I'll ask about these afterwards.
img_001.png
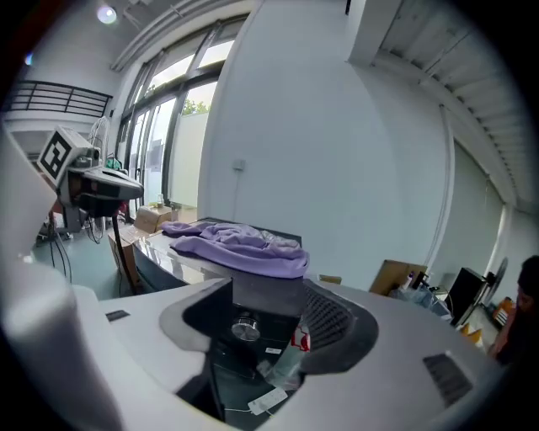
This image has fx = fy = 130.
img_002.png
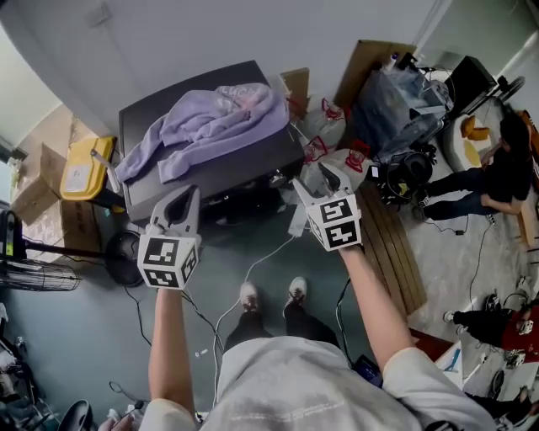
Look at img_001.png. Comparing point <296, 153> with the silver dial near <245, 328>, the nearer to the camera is the silver dial near <245, 328>.
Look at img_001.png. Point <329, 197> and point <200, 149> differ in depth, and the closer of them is point <329, 197>.
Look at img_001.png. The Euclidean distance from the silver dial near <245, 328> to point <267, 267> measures 0.165 metres.
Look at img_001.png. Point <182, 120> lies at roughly 1.271 metres from the camera.
